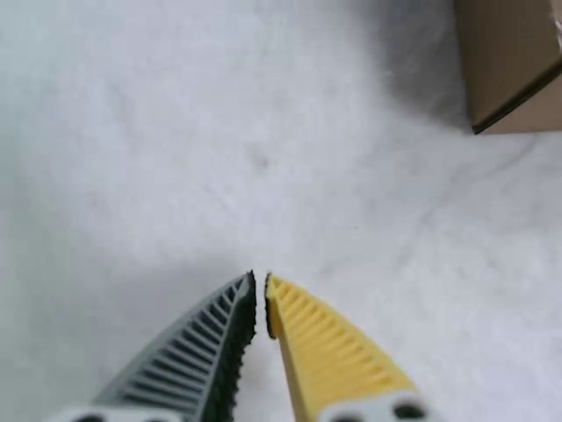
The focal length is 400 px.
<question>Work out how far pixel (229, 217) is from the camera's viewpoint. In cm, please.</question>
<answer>The camera is 15 cm from pixel (229, 217).</answer>
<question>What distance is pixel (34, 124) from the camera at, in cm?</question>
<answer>About 16 cm.</answer>
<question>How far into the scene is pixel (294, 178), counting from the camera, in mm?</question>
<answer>Estimated at 156 mm.</answer>
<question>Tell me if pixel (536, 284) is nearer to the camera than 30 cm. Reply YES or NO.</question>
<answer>YES</answer>
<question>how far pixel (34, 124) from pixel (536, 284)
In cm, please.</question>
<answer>About 21 cm apart.</answer>
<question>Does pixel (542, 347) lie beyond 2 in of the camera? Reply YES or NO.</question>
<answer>YES</answer>
